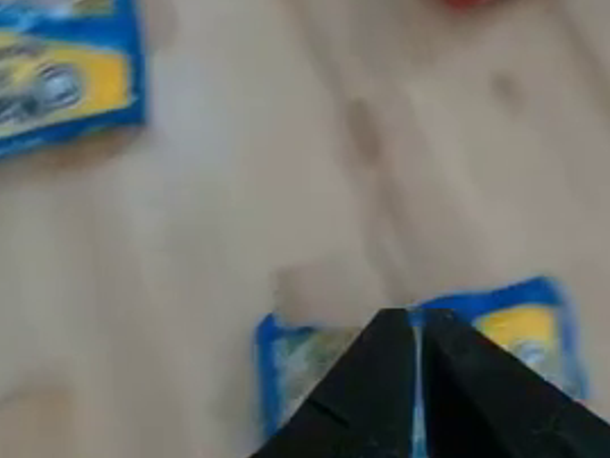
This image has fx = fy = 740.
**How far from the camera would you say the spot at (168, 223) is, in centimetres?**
32.3 cm

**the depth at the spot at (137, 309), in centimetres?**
30.9 cm

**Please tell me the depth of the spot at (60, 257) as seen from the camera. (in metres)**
0.324 m

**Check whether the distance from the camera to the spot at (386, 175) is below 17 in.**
Yes

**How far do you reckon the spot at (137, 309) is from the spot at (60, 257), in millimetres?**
44 mm

